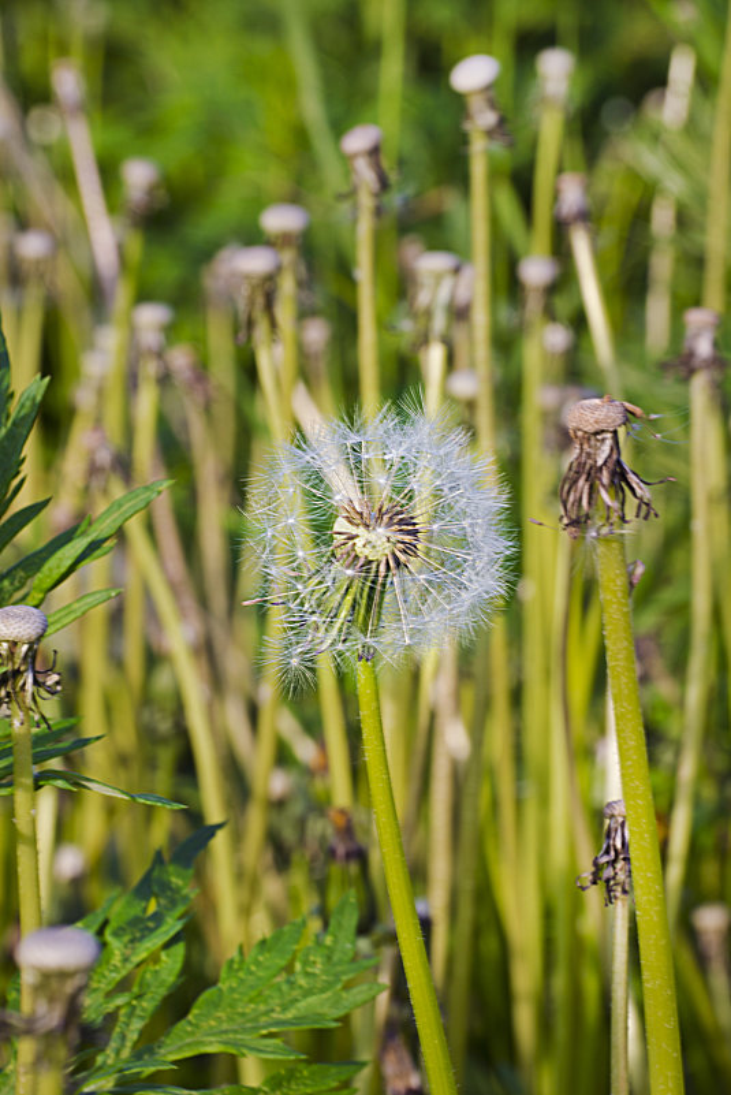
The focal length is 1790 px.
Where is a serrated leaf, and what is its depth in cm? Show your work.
Position in the image: (276, 993)
Edges: (161, 1053), (353, 949)
Apparent size = √((353 - 161)² + (1053 - 949)²) = 218 px
Physical size ≈ 3.8 cm
Distance = focal length · physical size / apparent size = 1790 · 3.8 / 218 = 31.2 cm
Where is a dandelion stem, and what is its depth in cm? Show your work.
Position in the image: (481, 283)
Edges: (476, 127), (487, 450)
Apparent size = √((487 - 476)² + (450 - 127)²) = 323 px
Physical size ≈ 7.6 cm
Distance = focal length · physical size / apparent size = 1790 · 7.6 / 323 = 42.1 cm
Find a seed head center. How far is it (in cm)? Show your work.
Position in the image: (375, 533)
Edges: (332, 532), (418, 536)
Apparent size = √((418 - 332)² + (536 - 532)²) = 86 px
Physical size ≈ 1.3 cm
Distance = focal length · physical size / apparent size = 1790 · 1.3 / 86 = 27.1 cm
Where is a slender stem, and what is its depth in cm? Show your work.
Position in the image: (698, 640)
Edges: (674, 927), (707, 373)
Apparent size = √((707 - 674)² + (927 - 373)²) = 555 px
Physical size ≈ 13.0 cm
Distance = focal length · physical size / apparent size = 1790 · 13.0 / 555 = 41.9 cm
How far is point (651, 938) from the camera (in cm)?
28.0
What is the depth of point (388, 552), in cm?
27.4
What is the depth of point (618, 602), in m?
0.28
